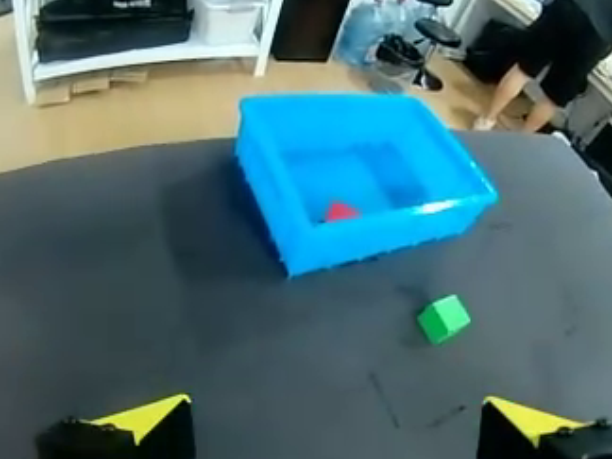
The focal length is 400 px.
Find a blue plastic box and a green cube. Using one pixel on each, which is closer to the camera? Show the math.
Blue plastic box: pixel (369, 153), depth ≈ 46.2 cm
Green cube: pixel (444, 316), depth ≈ 32.8 cm
Compare the depths: 32.8 < 46.2
Closer: green cube
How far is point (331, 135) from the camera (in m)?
0.428
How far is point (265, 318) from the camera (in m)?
0.308
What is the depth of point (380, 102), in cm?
42.2
